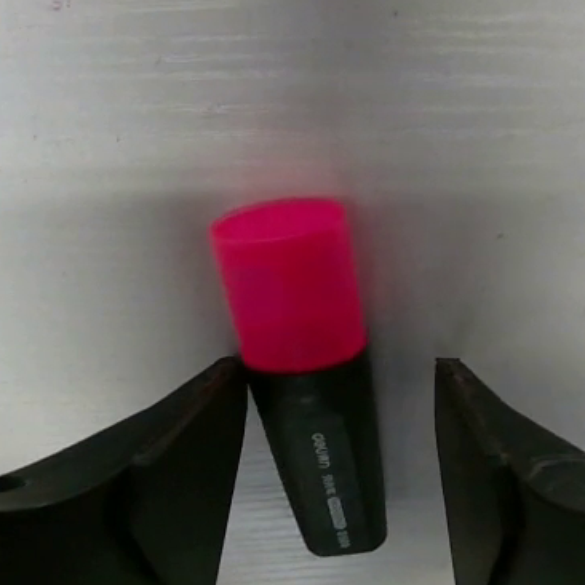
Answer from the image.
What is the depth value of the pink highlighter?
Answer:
0.121 m
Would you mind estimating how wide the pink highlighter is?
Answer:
0.027 m
